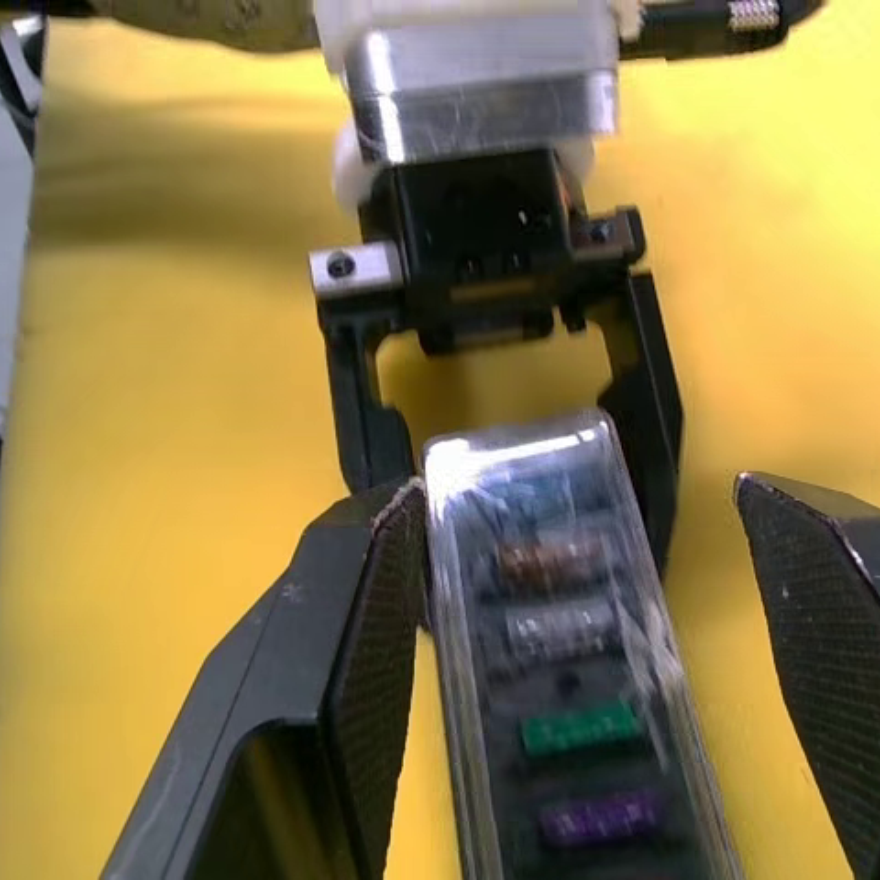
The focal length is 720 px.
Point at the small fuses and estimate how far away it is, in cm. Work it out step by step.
Position in the image: (574, 725)
Edge pixels: (522, 742), (637, 718)
Size in the image = sqrt((637 - 522)^2 + (742 - 718)^2) = 117 px
Physical size ≈ 1.9 cm
Distance from the camera = focal length * physical size / size in the image = 720 * 1.9 / 117 = 11.7 cm
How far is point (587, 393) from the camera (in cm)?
19.5
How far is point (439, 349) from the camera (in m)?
0.193
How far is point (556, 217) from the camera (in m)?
0.154
